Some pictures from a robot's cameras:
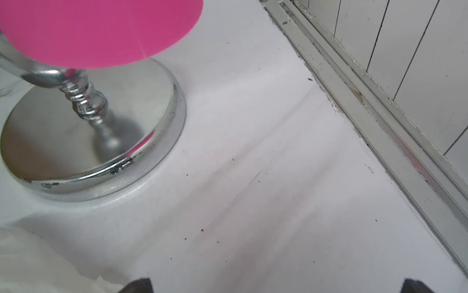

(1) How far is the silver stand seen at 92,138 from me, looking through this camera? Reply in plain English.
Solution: Around 23.6 cm.
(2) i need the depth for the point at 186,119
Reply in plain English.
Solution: Approximately 25.5 cm.
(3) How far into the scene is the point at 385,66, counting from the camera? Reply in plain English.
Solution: The camera is 28.5 cm from the point at 385,66.
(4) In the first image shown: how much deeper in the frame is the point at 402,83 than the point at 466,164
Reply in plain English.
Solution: Around 5.1 cm, I think.
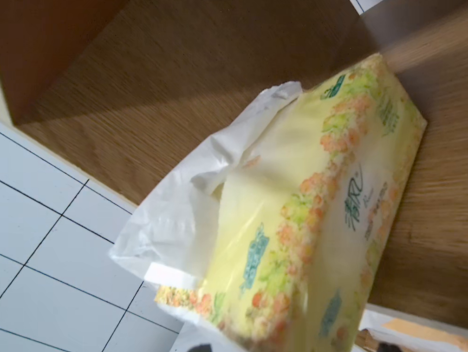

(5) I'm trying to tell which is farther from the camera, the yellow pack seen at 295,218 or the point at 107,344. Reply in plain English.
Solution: Looks like the point at 107,344.
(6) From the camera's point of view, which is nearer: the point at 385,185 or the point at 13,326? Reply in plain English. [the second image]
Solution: the point at 385,185
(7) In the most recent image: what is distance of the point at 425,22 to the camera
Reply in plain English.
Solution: Around 21.4 cm.
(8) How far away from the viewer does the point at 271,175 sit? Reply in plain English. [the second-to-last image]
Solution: Its depth is about 21.3 cm.
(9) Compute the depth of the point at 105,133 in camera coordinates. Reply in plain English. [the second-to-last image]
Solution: The camera is 23.6 cm from the point at 105,133.
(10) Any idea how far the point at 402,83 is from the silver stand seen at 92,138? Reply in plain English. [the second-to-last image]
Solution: Roughly 31.2 cm in a straight line.
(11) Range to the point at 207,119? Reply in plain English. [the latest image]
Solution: Roughly 22.5 cm from the viewpoint.
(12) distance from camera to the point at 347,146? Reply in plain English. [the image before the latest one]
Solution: Around 22.0 cm.
